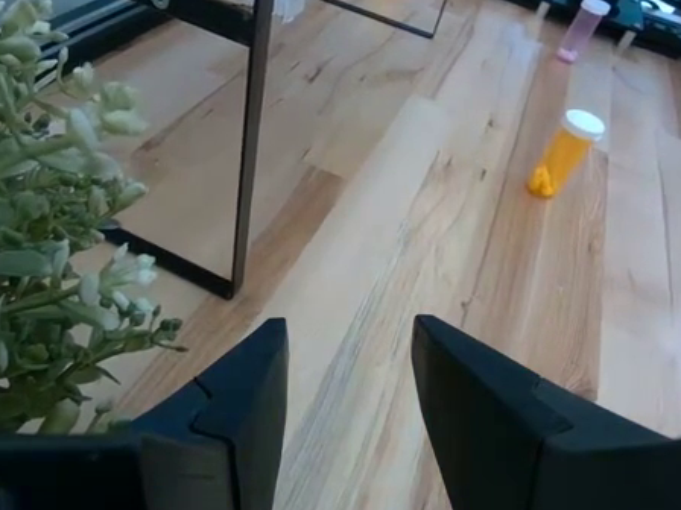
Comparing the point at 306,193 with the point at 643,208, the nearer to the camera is the point at 306,193.
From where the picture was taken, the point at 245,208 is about 22 centimetres away.
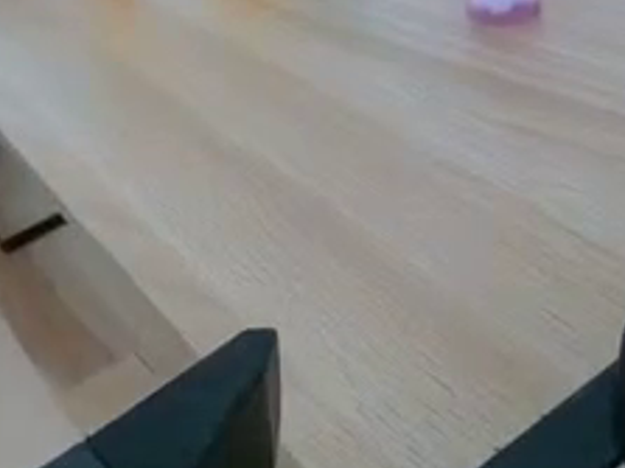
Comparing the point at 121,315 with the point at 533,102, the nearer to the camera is the point at 533,102.
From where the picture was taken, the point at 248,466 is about 9 centimetres away.
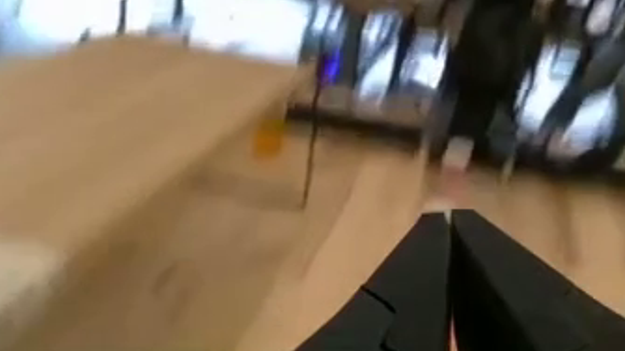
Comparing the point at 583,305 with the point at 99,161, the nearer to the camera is the point at 583,305.
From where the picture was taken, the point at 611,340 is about 6 centimetres away.
